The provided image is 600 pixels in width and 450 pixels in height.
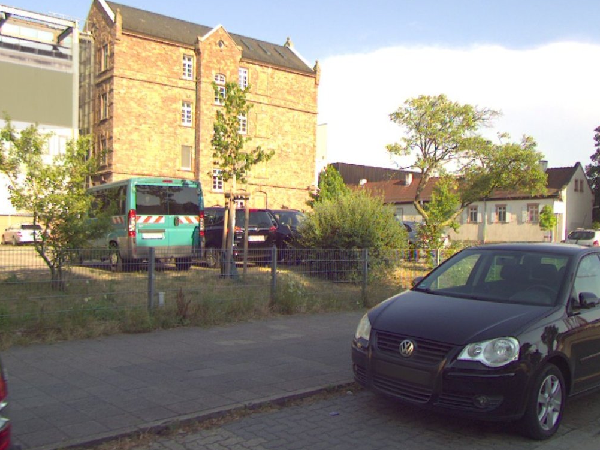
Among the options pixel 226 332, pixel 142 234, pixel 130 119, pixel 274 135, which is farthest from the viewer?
pixel 274 135

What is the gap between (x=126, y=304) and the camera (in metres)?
9.80

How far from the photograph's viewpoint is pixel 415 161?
16.9 metres

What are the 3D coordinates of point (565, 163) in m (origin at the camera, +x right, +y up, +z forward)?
(28.07, 6.20, 66.68)

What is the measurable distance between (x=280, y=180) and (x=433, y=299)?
5408 cm

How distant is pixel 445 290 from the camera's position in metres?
5.51

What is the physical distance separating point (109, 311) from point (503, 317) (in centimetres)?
585

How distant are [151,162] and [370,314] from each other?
46.8m

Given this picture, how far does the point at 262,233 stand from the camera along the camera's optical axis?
51.6ft

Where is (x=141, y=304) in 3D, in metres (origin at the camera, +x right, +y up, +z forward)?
(-2.53, -1.22, 9.27)

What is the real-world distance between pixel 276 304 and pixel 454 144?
794 cm

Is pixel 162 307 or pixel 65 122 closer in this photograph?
pixel 162 307

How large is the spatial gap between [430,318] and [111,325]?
485 cm

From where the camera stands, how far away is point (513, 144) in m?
16.5

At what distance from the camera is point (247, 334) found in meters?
8.29

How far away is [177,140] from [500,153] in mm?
38841

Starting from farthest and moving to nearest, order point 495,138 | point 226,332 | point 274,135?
point 274,135
point 495,138
point 226,332

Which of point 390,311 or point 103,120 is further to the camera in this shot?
point 103,120

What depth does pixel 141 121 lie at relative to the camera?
49.3 metres

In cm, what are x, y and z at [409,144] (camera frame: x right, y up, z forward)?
(282, 203, 1602)

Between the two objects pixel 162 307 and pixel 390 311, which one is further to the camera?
pixel 162 307

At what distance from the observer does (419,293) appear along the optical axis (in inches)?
213

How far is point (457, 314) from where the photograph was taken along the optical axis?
4850mm
